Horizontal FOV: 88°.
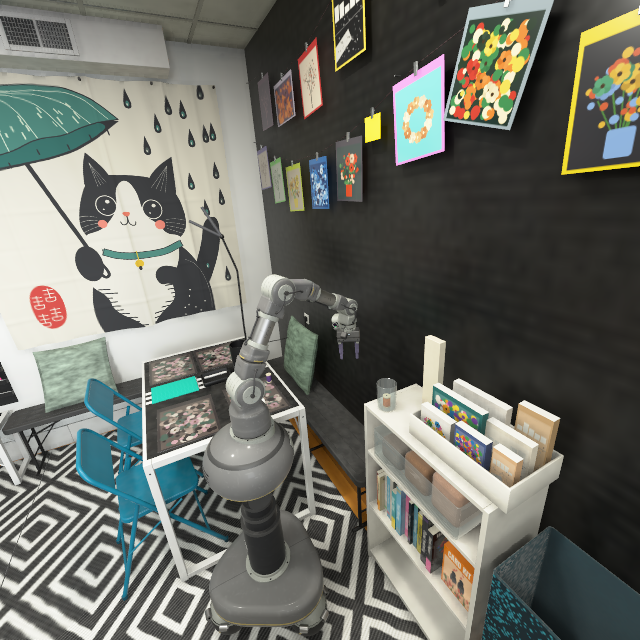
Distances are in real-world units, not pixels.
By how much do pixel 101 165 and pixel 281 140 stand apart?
125.5cm

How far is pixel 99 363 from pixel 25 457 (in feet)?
3.01

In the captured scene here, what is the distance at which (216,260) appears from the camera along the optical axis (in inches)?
110.91

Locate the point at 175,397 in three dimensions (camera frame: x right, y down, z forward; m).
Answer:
(-0.812, 0.436, 1.861)

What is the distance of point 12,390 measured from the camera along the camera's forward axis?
242.5 cm

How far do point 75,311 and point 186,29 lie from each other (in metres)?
2.08

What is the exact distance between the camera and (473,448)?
97.4cm

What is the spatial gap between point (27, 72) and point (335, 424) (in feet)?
9.35

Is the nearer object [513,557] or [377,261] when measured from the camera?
[513,557]

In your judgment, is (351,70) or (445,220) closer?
(445,220)

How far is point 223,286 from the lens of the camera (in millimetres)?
2908

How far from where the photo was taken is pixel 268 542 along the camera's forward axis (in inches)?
52.56

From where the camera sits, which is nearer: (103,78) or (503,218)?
(503,218)

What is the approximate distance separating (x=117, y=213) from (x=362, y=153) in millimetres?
1883

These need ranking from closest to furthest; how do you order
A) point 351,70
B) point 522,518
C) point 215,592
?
point 522,518 < point 215,592 < point 351,70

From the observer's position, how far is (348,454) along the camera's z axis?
179.8 cm

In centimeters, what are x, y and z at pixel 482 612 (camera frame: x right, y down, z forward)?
(52.8, 95.0, 107.6)

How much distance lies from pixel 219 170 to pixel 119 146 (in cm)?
68.1

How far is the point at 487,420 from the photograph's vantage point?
100.1cm

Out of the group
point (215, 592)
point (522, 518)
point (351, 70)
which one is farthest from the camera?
point (351, 70)

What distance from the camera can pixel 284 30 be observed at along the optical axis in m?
1.90

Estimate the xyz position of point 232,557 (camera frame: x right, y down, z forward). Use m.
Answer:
(-0.394, 1.069, 1.490)

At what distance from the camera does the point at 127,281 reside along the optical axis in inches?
100.57
